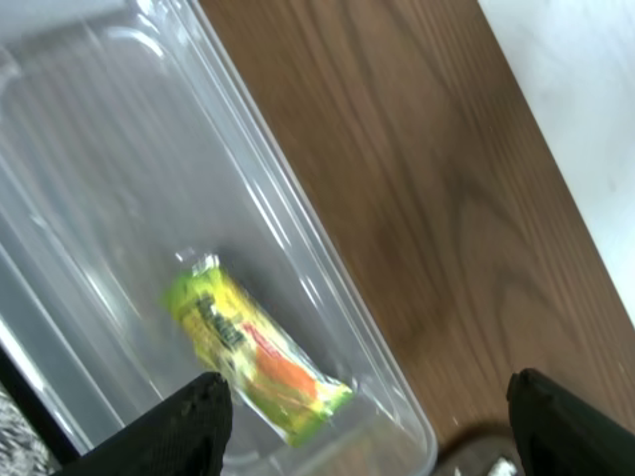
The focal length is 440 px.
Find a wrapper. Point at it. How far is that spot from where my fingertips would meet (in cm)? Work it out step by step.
Where the fingertips would meet: at (361, 394), depth ≈ 9.5 cm
Wrapper: at (246, 348), depth ≈ 26.8 cm
Ahead = object depth − fingertip depth = 26.8 − 9.5 = 17.3 cm
Right of the fingertips ≈ -7.3 cm
Down from the fingertips ≈ 3.3 cm
Total distance = √(ahead² + right² + down²) = √(17.3² + (-7.3)² + 3.3²) = 19.1 cm
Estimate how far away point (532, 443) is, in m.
0.09
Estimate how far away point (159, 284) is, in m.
0.28
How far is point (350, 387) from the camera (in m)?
0.32
